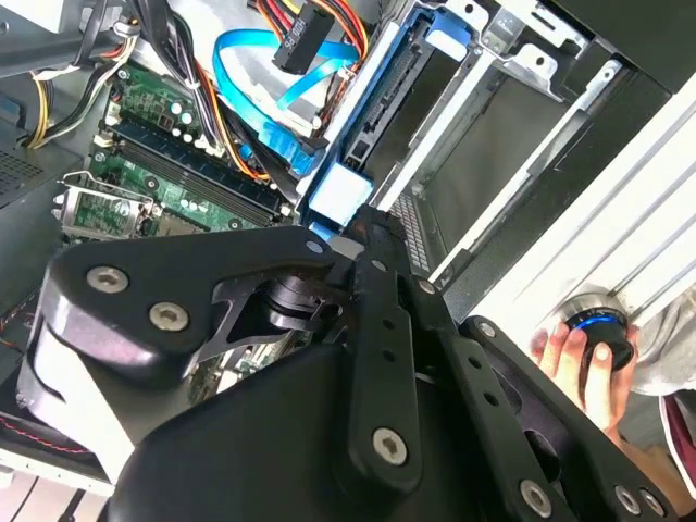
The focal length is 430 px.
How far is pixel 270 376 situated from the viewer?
0.074m

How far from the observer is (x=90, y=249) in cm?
7.4

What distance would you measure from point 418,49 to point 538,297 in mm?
324

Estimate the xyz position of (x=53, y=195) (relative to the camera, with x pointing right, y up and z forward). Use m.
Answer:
(-0.226, 0.050, 0.331)

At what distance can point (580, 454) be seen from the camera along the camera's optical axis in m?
0.088

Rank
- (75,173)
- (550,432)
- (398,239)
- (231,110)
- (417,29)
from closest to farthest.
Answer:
(550,432) → (398,239) → (417,29) → (231,110) → (75,173)

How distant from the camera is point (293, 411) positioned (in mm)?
69

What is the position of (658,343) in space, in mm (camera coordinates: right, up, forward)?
(528, -142, 721)

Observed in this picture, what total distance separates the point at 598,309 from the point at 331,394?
0.414 m

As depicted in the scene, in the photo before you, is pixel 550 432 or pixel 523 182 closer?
pixel 550 432

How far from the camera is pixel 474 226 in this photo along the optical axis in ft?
0.663

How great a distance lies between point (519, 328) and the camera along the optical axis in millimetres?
449

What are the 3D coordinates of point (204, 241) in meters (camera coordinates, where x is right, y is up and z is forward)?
(-0.030, 0.004, 0.092)

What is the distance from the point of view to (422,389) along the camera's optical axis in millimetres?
89

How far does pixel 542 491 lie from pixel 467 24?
0.165m

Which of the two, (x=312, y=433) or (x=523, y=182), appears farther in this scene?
(x=523, y=182)

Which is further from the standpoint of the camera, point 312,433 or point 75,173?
point 75,173

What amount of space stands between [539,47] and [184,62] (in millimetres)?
195

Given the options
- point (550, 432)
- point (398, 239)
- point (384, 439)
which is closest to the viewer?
point (384, 439)

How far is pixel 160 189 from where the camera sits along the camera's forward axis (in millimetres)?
359

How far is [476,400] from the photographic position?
8.1 centimetres

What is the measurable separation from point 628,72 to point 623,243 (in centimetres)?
28.1
